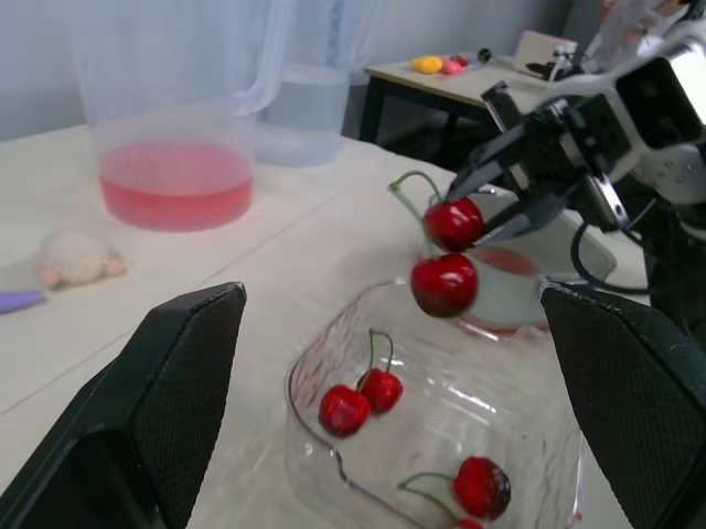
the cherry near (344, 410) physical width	0.030 m
